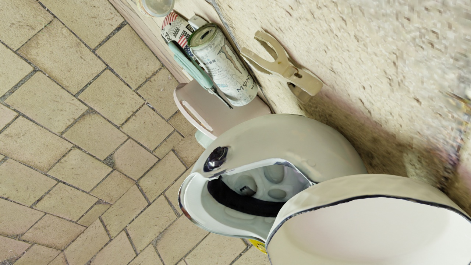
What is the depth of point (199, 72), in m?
0.604
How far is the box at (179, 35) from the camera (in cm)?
69.5
